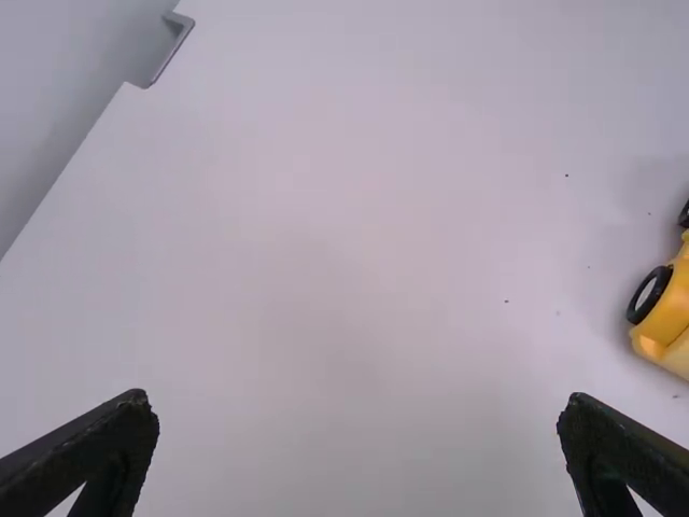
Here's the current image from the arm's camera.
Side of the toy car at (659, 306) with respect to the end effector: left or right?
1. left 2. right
2. right

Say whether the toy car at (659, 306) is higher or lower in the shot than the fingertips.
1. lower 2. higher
2. higher

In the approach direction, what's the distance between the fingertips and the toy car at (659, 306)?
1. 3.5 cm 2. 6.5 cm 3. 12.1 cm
2. 6.5 cm

